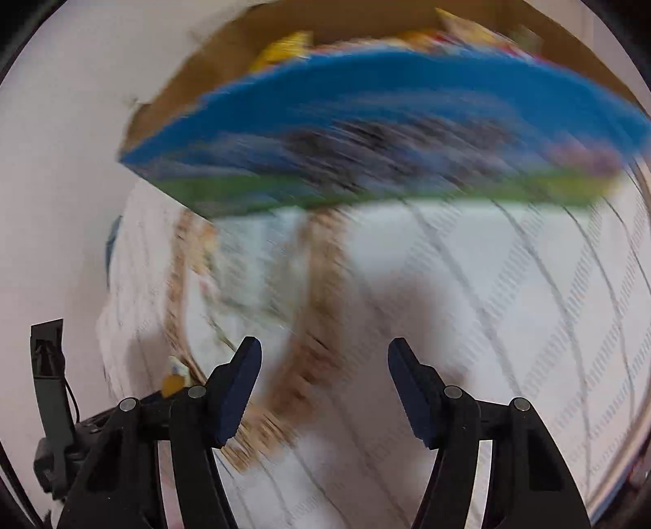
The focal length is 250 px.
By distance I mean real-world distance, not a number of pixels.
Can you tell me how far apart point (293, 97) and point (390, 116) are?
4.2cm

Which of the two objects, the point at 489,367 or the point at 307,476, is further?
the point at 307,476

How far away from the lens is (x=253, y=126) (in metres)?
0.104

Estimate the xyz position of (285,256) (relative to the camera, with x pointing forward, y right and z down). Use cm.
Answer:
(19.2, -3.0, -0.6)

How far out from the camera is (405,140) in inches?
4.26

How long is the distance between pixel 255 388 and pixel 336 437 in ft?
0.253

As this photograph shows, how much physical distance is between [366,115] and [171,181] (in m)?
0.135

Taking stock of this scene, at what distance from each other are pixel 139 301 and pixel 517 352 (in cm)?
38.9

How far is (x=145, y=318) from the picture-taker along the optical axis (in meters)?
0.254

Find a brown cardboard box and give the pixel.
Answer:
(228, 52)

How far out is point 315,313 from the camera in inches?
6.81

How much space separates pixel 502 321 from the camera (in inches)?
4.74

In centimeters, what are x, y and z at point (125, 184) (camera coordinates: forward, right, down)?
(77.4, -82.9, -34.4)

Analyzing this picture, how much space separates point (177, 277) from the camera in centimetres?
23.8

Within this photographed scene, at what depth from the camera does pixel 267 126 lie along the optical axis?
0.104 metres

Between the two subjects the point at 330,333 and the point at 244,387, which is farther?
the point at 330,333

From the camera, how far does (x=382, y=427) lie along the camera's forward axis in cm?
13.6
